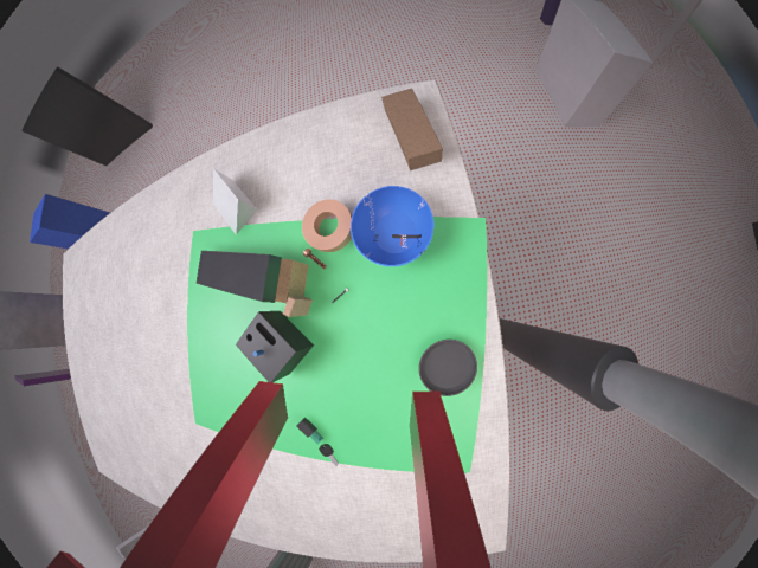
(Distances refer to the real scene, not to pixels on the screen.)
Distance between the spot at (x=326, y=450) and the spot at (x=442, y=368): 195 mm
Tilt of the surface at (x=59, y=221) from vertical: 0 deg
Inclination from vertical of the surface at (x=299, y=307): 1 deg
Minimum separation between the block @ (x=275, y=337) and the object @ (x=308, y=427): 63 mm
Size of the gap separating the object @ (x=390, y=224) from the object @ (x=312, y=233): 8 mm
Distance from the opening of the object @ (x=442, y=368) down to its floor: 9 mm
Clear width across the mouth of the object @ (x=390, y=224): 90 mm
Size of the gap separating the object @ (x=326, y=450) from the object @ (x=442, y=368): 159 mm
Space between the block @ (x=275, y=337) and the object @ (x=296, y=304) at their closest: 20 mm
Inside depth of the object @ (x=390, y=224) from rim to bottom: 38 mm
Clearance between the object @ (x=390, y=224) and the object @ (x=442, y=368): 95 mm
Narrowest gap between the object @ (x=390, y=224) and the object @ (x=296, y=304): 88 mm
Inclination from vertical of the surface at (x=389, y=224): 90 deg
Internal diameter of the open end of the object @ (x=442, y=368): 65 mm
